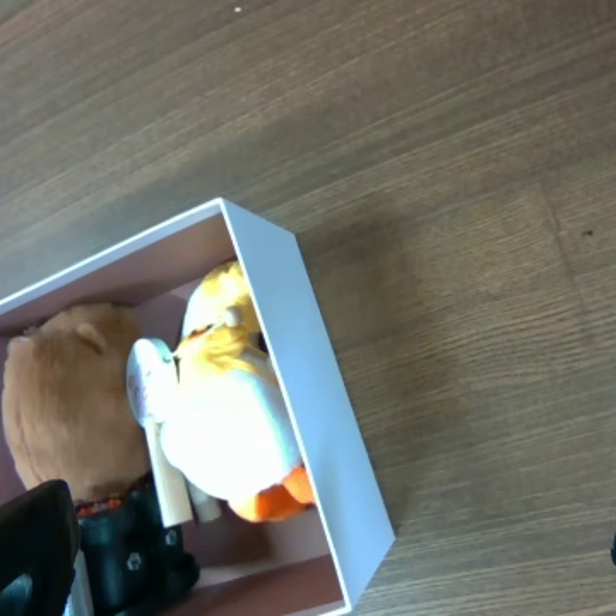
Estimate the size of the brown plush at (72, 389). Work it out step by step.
Actual size: about 10.4 cm
Endpoints: (67, 310), (80, 501)
Size in the image = sqrt((80 - 67)^2 + (501 - 310)^2) = 191 px
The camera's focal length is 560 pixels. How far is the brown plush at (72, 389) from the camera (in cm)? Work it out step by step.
Distance = focal length * actual size / size in the image = 560 * 10.4 / 191 = 30.5 cm
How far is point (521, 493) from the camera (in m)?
0.300
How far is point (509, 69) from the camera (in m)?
0.318
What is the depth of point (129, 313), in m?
0.330
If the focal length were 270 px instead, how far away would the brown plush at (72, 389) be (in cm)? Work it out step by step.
Distance = focal length * actual size / size in the image = 270 * 10.4 / 191 = 14.7 cm
